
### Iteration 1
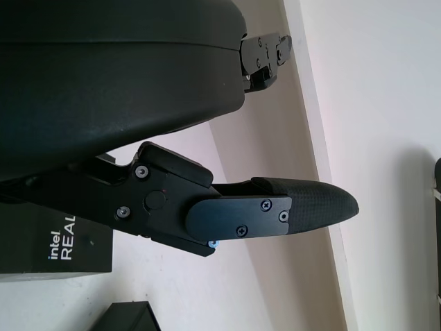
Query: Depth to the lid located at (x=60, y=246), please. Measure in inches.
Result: The depth is 5.7 in.
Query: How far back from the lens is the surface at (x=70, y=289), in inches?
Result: 7.3 in from the camera.

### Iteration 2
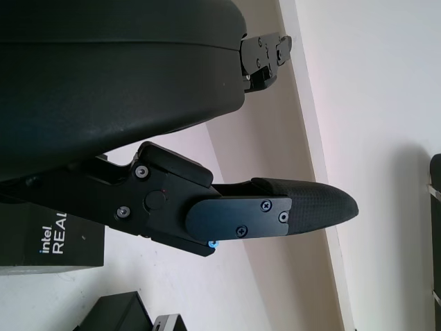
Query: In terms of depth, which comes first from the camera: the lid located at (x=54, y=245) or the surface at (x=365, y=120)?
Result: The lid located at (x=54, y=245) is in front.
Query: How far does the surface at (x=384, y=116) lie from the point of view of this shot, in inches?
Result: That's 18.1 in.
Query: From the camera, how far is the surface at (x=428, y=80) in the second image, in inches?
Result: It's 17.3 in away.
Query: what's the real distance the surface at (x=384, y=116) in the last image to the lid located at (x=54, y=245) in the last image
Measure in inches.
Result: About 19.8 in apart.

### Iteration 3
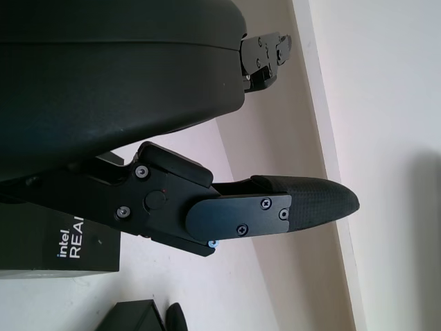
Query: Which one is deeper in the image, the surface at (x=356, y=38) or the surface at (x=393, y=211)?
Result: That's the surface at (x=393, y=211).
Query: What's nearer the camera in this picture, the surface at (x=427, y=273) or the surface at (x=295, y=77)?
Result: The surface at (x=295, y=77) is in front.
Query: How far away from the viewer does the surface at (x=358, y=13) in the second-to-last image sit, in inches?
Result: Around 16.4 in.
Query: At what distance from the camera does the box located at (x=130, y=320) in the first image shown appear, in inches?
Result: I'd estimate 7.4 in.
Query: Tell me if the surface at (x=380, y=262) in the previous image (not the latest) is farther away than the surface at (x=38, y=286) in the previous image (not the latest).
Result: yes
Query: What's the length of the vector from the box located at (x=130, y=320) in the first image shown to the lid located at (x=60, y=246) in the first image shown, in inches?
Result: About 3.2 in apart.
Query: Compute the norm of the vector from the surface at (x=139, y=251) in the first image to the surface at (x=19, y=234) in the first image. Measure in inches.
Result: Approximately 5.4 in.
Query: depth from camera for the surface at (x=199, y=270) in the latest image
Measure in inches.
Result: Depth: 13.5 in.
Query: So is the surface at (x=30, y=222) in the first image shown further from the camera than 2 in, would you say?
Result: yes
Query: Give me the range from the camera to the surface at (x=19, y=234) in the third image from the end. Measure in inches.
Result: Looks like 5.0 in.
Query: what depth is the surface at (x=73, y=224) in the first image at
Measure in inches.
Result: 6.0 in or so.
